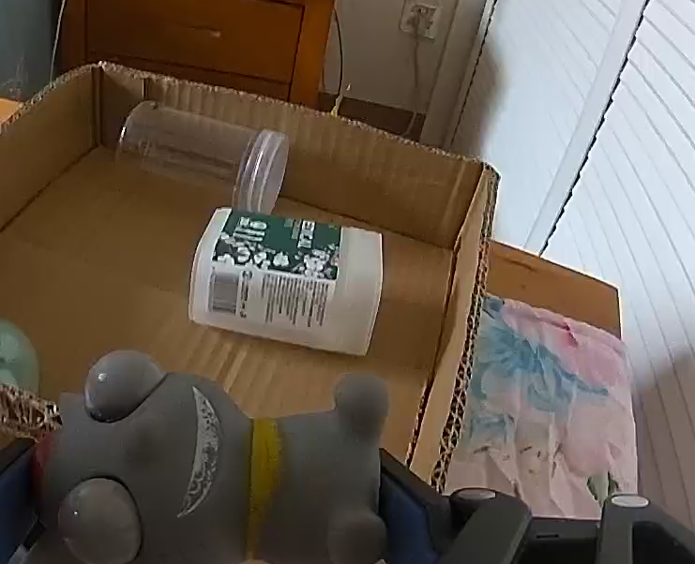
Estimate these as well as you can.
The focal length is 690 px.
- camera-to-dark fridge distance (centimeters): can't see any dark fridge
- yellow collar in view: yes
